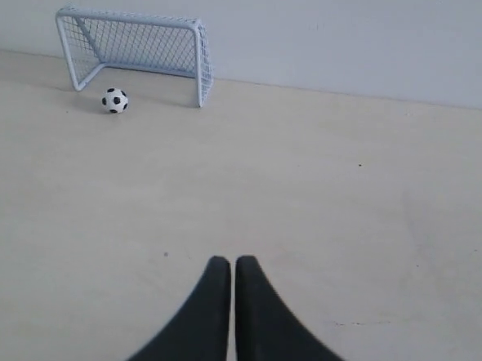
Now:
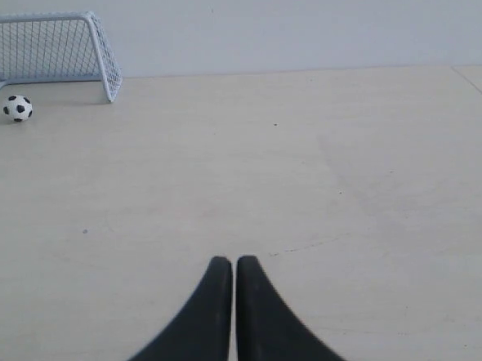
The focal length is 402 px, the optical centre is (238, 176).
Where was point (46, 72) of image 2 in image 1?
[143, 61]
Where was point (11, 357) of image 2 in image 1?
out of view
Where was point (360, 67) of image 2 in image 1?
[462, 108]
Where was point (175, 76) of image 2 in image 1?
[265, 84]
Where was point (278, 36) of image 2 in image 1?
[380, 64]
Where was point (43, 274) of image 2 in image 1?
[126, 293]
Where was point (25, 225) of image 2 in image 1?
[114, 234]
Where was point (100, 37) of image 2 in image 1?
[203, 45]
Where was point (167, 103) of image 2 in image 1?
[254, 117]
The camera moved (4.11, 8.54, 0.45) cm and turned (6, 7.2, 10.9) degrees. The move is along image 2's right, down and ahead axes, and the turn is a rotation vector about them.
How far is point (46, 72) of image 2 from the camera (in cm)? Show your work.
Same point in image 1: (143, 61)
Lens distortion: small
With the camera's turn undone = (143, 61) rotated by (-6, -7.2, -10.9) degrees = (74, 126)
Disparity in y = 126 - 72 = 54 px
Pixels from centre = 126 - 176 = -50 px
Depth = (focal length × move down - pixels from centre × move ahead) / disparity = (402 × 8.54 - (-50) × 0.45) / 54 = (3433.08 - (-22.5)) / 54 = 3455.58 / 54 = 64.0 cm
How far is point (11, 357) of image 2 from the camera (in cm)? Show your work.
Same point in image 1: out of view, so can't triangulate
Depth ≈ 28.4 cm
